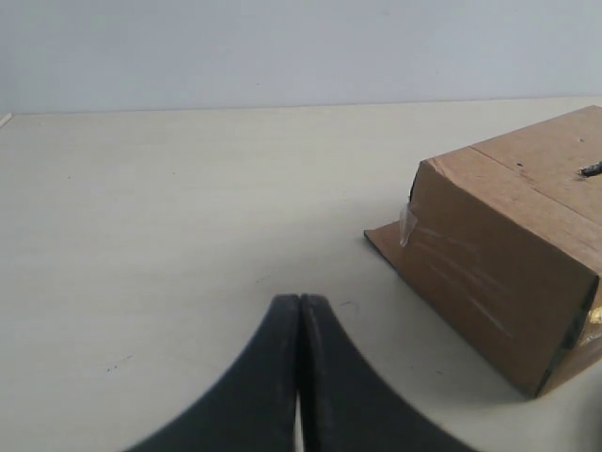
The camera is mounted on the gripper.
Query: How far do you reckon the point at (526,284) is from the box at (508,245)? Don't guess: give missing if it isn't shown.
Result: 24 mm.
